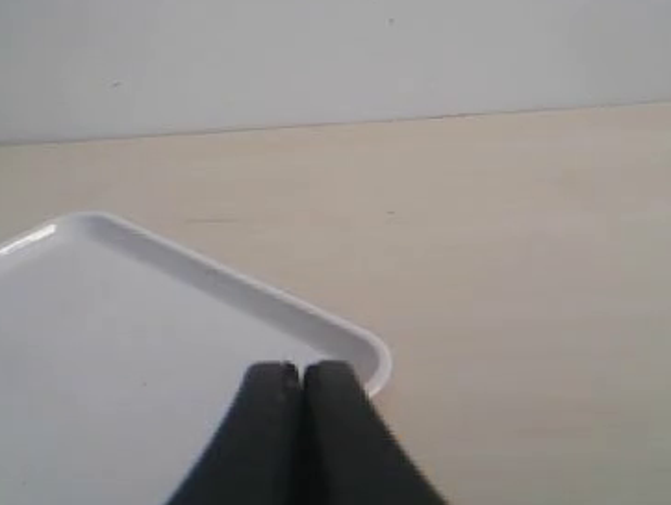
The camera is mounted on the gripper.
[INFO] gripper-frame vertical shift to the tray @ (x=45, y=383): down: 17.9 centimetres
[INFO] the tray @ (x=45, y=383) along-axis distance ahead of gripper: 28.7 centimetres
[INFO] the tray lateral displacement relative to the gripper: left: 12.0 centimetres
